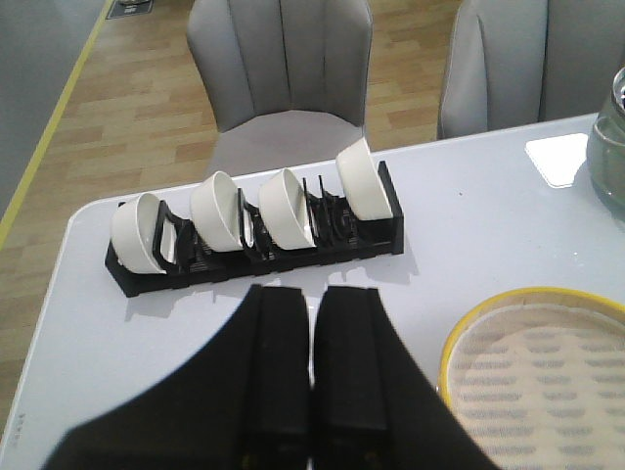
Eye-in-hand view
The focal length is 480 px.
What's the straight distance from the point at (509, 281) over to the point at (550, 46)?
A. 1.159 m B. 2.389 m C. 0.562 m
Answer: C
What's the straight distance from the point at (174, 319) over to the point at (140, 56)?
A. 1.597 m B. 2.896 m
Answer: B
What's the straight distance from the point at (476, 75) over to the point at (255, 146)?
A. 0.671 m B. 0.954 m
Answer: A
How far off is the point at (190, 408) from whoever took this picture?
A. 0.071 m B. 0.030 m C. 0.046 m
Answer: A
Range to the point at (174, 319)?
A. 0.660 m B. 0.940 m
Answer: A
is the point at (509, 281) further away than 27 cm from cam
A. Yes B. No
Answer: A
